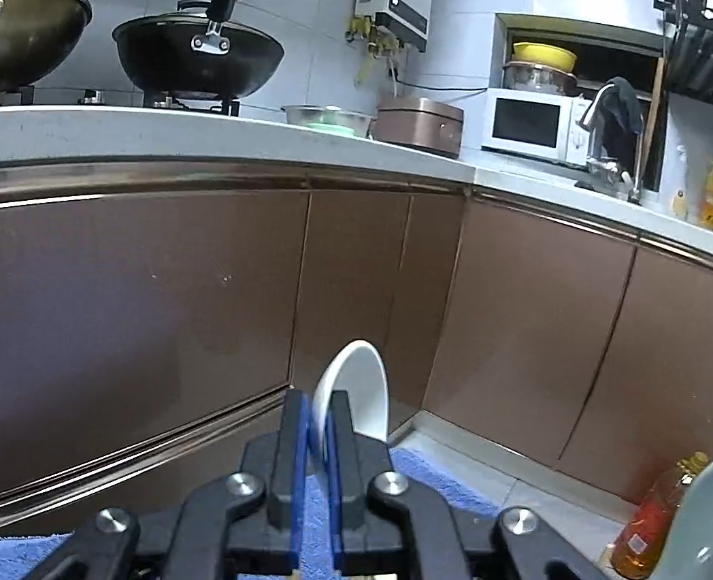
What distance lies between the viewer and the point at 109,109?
291 millimetres

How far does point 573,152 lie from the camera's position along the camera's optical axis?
4.155 ft

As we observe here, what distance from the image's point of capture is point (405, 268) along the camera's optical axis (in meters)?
0.857

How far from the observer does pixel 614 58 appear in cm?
124.3

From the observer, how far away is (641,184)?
1096 mm

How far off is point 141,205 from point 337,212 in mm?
316

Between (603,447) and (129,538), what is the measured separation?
1.154 metres

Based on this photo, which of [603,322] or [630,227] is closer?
[630,227]

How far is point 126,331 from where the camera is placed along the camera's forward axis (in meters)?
0.384

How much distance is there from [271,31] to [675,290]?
1.268m

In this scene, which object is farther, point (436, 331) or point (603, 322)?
point (436, 331)

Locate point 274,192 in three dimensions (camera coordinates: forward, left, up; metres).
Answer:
(0.501, 0.101, 0.122)

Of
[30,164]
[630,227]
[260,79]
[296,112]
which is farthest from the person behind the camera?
[296,112]

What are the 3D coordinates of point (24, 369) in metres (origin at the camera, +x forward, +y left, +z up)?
(0.294, 0.308, -0.075)

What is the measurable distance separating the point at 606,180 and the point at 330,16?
3.565 ft

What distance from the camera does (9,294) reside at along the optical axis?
0.268 meters

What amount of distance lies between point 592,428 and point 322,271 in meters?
0.825

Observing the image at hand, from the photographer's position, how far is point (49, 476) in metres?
0.330

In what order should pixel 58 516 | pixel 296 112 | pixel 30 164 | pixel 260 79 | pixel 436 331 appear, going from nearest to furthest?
pixel 30 164 → pixel 58 516 → pixel 260 79 → pixel 296 112 → pixel 436 331

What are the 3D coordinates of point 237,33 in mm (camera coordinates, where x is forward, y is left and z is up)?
(543, 177, 402)

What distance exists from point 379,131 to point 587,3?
3.342 feet

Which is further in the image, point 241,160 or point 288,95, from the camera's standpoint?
point 288,95

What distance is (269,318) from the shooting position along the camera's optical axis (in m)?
0.565
